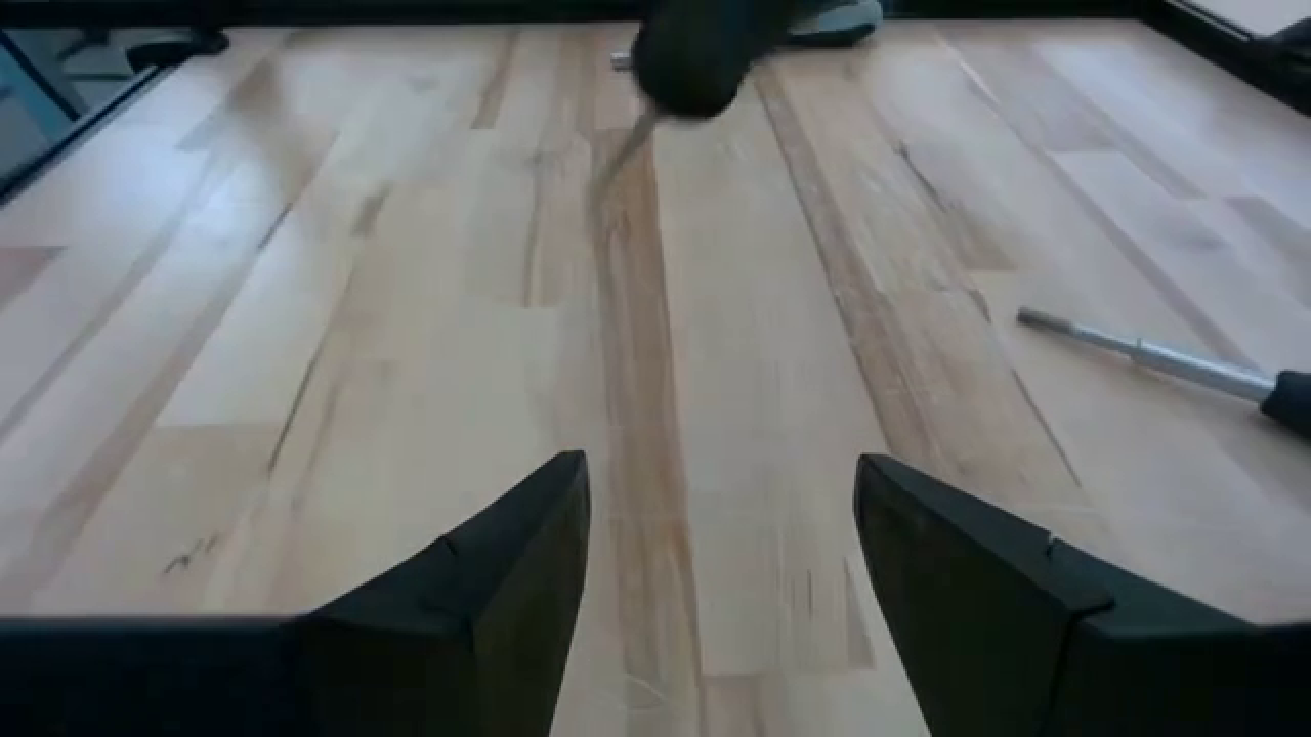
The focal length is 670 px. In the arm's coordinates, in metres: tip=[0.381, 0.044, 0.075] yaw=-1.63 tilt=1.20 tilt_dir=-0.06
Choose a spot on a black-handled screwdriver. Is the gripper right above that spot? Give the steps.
Black-handled screwdriver: pixel (1277, 392)
Going straight down, the gripper lands at: (709, 691)
Offset right in the image ≈ 0.196 m
Offset up in the image ≈ 0.094 m
Image right, in the arm's axes = (cos(yaw), sin(yaw)) = (cos(-1.63), sin(-1.63)) = (-0.059, -0.998)
Image up, in the arm's axes = (-sin(yaw), cos(yaw)) = (0.998, -0.059)
Move = offset right · image right + offset up · image up = 0.196 · (-0.059, -0.998) + 0.094 · (0.998, -0.059) = (0.082, -0.201) m
New position = tip + move = (0.381, 0.044) + (0.082, -0.201) = (0.463, -0.157) m
Distance to move = √(0.082² + (-0.201)²) = 0.217 m
Lined up (within 0.02 m)? 0.217 ≥ 0.02, so no
